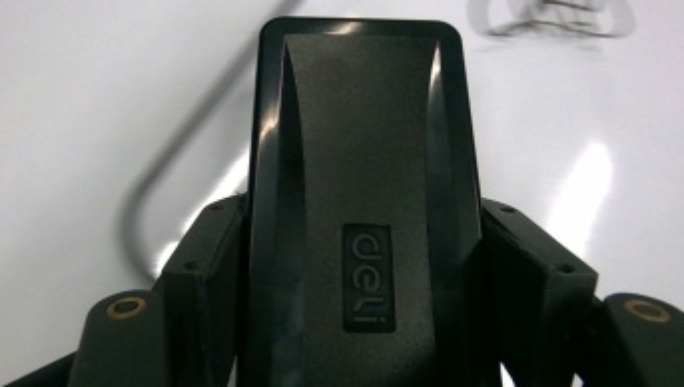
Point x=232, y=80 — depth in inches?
The camera is 5.4 inches from point x=232, y=80.
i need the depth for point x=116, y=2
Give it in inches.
Somewhere near 5.8 inches.
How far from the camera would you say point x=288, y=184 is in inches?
Close to 3.3 inches.
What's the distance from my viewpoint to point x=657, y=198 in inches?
The camera is 5.2 inches from point x=657, y=198.
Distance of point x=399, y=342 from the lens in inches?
Estimated at 3.0 inches.
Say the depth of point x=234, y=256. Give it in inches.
3.1 inches or so.
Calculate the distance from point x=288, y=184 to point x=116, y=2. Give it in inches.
Straight line: 4.5 inches.
